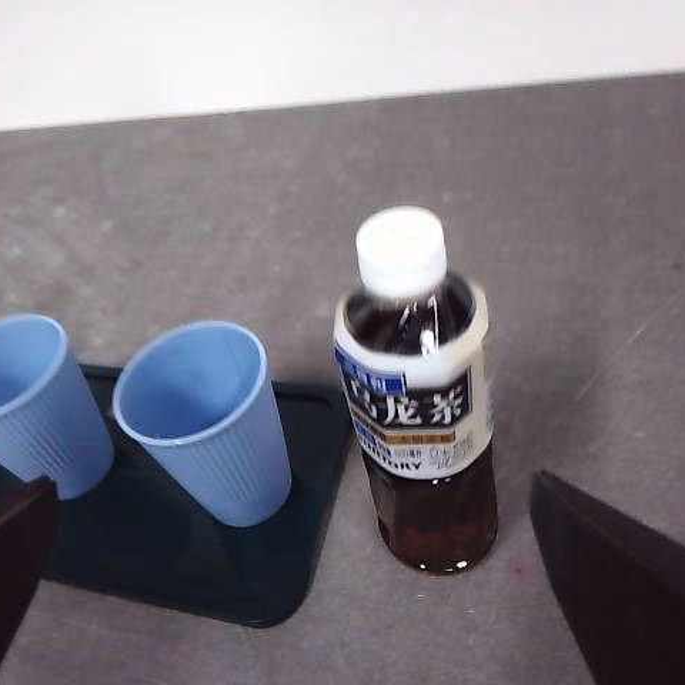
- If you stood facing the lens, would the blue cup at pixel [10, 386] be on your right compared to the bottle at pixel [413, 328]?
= yes
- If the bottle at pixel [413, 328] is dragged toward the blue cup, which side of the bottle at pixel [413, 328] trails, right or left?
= right
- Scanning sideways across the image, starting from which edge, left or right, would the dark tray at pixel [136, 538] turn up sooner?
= left
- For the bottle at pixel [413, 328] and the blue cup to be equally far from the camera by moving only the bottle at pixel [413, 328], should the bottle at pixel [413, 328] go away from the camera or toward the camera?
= away from the camera
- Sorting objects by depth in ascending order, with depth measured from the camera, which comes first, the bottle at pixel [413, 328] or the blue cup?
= the bottle
